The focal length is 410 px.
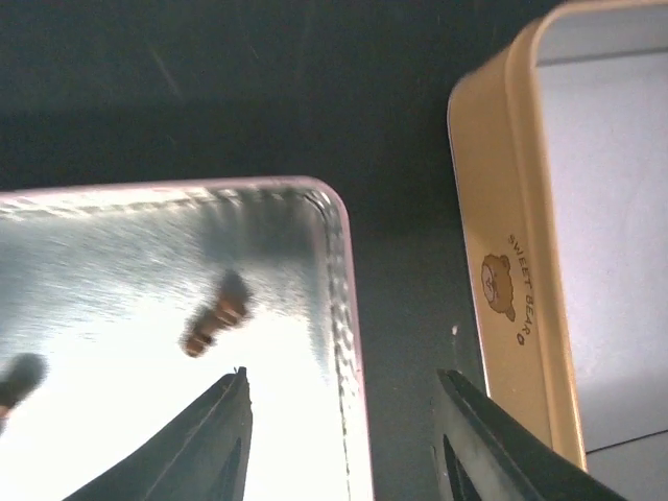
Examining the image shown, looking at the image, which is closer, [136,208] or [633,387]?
[136,208]

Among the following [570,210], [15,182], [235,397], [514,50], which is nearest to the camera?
[235,397]

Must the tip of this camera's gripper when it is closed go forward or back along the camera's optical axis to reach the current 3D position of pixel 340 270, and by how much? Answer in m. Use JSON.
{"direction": "forward", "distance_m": 0.073}

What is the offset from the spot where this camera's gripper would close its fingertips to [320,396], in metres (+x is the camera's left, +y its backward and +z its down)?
(0.006, -0.076, 0.027)

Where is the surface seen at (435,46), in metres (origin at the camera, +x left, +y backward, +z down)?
(-0.046, -0.178, -0.090)

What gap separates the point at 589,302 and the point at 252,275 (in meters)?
0.157

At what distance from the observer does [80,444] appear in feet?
0.517

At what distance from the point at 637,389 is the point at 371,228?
6.14 inches

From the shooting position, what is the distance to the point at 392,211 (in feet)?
0.578

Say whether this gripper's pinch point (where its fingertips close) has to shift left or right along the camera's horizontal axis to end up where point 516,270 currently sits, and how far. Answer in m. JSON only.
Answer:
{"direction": "right", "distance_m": 0.065}

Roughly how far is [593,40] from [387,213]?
0.104m

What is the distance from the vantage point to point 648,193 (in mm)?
196

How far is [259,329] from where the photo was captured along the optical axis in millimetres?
167

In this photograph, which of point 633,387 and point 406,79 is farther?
point 633,387

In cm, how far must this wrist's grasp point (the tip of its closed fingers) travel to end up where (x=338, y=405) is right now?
8.4

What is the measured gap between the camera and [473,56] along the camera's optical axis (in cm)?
18.0

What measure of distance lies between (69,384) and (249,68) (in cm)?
14.3

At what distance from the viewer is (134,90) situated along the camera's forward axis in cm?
15.8

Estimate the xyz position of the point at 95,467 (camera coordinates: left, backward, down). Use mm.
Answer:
(92, -159, 85)

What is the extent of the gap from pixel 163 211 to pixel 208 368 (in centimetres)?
6.5

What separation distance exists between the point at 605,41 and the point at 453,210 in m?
0.089

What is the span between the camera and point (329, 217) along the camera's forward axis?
16.9 cm

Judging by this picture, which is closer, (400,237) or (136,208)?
(136,208)

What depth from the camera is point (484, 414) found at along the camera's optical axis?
68mm

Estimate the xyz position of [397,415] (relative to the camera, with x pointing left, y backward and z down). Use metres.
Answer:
(-0.030, -0.180, 0.072)

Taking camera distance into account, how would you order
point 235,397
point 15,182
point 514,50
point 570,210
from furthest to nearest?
point 570,210 → point 15,182 → point 514,50 → point 235,397

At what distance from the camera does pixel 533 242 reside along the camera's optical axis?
0.441 feet
